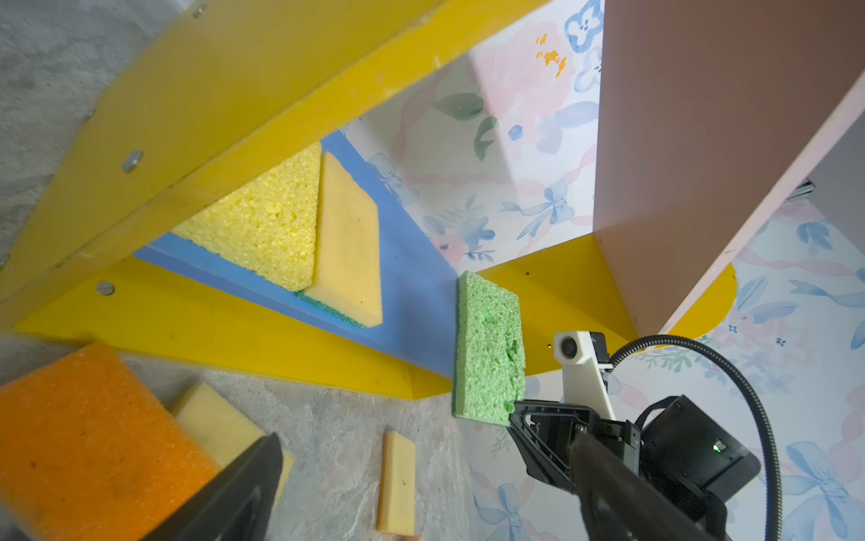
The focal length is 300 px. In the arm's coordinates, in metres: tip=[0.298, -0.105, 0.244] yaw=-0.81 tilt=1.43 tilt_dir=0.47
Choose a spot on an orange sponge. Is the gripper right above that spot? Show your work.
Orange sponge: pixel (103, 465)
Where the gripper would land: (70, 518)
Error right in the image ~ 0.001 m
Error up in the image ~ 0.024 m
Image right, in the arm's axes = (cos(yaw), sin(yaw)) = (cos(-0.81), sin(-0.81)) = (0.689, -0.724)
Image up, in the arm's axes = (-sin(yaw), cos(yaw)) = (0.724, 0.689)
Move = error right * image right + error up * image up = 0.001 * (0.689, -0.724) + 0.024 * (0.724, 0.689) = (0.018, 0.016) m
Goal = tip + move = (0.298, -0.105) + (0.018, 0.016) = (0.316, -0.089) m
Distance to move = sqrt(0.018**2 + 0.016**2) = 0.024 m
Lined up (within 0.02 m)? 0.024 >= 0.02, so no
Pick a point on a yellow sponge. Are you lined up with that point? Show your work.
Yellow sponge: pixel (347, 277)
Where the gripper would land: (70, 518)
Error right in the image ~ 0.019 m
Error up in the image ~ 0.121 m
Image right, in the arm's axes = (cos(yaw), sin(yaw)) = (cos(-0.81), sin(-0.81)) = (0.689, -0.724)
Image up, in the arm's axes = (-sin(yaw), cos(yaw)) = (0.724, 0.689)
Move = error right * image right + error up * image up = 0.019 * (0.689, -0.724) + 0.121 * (0.724, 0.689) = (0.101, 0.070) m
Goal = tip + move = (0.298, -0.105) + (0.101, 0.070) = (0.399, -0.035) m
Distance to move = sqrt(0.101**2 + 0.070**2) = 0.123 m
Lined up (within 0.02 m)? 0.123 >= 0.02, so no
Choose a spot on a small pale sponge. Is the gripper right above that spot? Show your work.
Small pale sponge: pixel (398, 459)
Where the gripper would land: (70, 518)
Error right in the image ~ 0.342 m
Error up in the image ~ 0.114 m
Image right, in the arm's axes = (cos(yaw), sin(yaw)) = (cos(-0.81), sin(-0.81)) = (0.689, -0.724)
Image up, in the arm's axes = (-sin(yaw), cos(yaw)) = (0.724, 0.689)
Move = error right * image right + error up * image up = 0.342 * (0.689, -0.724) + 0.114 * (0.724, 0.689) = (0.318, -0.169) m
Goal = tip + move = (0.298, -0.105) + (0.318, -0.169) = (0.616, -0.274) m
Distance to move = sqrt(0.318**2 + (-0.169)**2) = 0.360 m
Lined up (within 0.02 m)? 0.360 >= 0.02, so no
